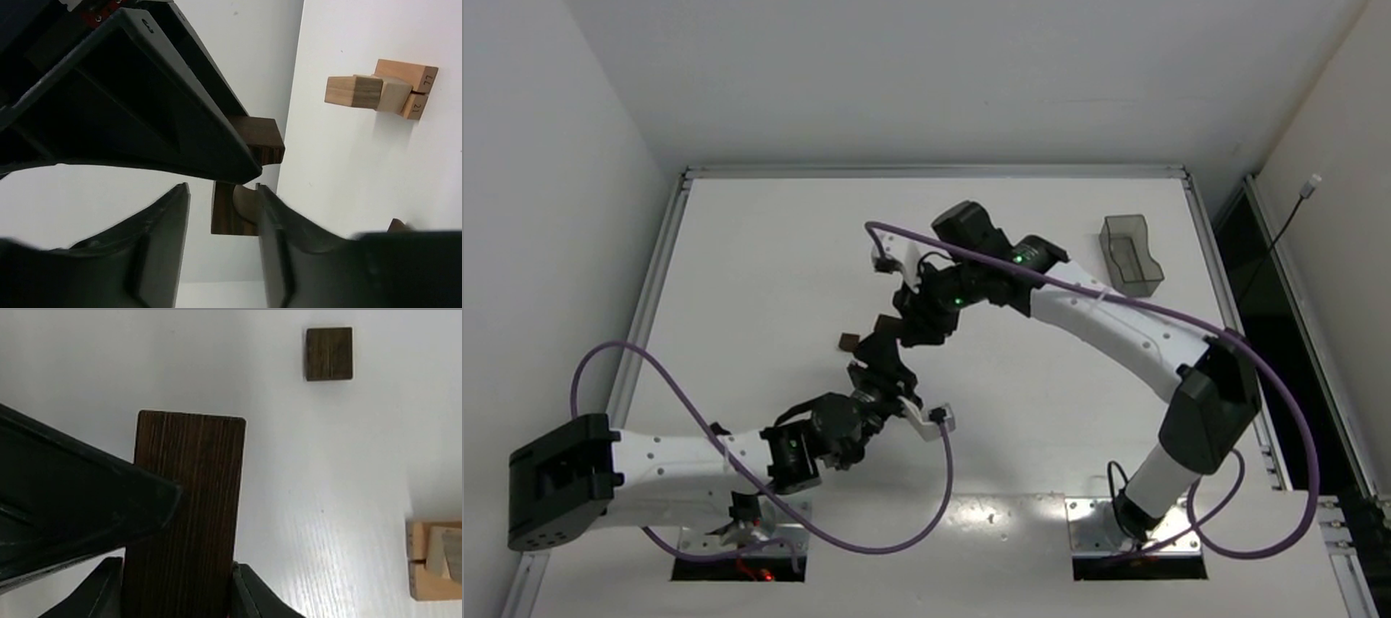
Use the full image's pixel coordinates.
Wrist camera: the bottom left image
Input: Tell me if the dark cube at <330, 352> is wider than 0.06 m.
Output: No.
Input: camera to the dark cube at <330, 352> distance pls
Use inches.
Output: 12.6 in.
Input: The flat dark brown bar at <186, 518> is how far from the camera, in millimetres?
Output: 132 mm.
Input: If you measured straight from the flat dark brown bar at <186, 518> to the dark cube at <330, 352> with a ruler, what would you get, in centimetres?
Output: 23.8 cm.
